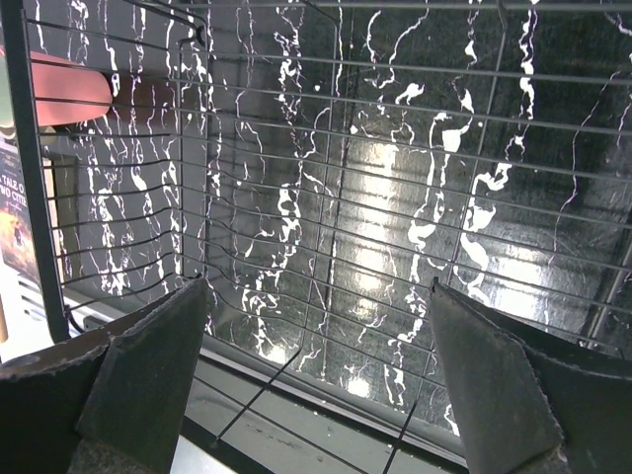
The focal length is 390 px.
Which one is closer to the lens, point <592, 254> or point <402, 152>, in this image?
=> Between point <592, 254> and point <402, 152>, the one closer to the camera is point <592, 254>.
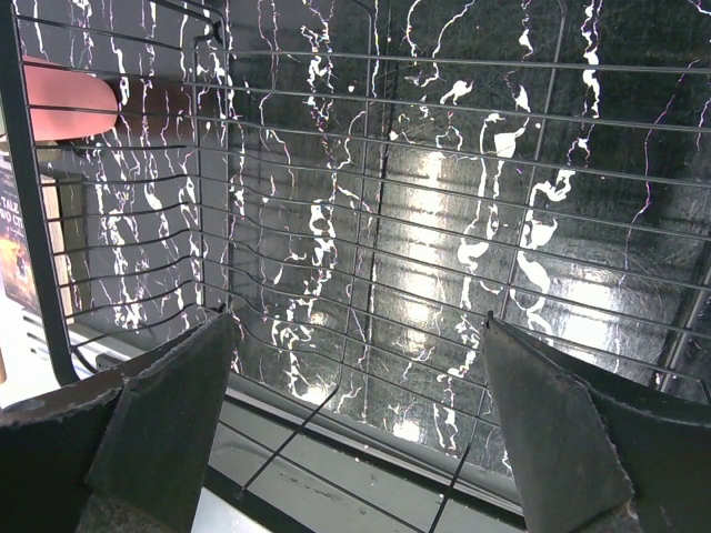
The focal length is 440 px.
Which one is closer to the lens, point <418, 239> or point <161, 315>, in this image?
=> Between point <418, 239> and point <161, 315>, the one closer to the camera is point <418, 239>.
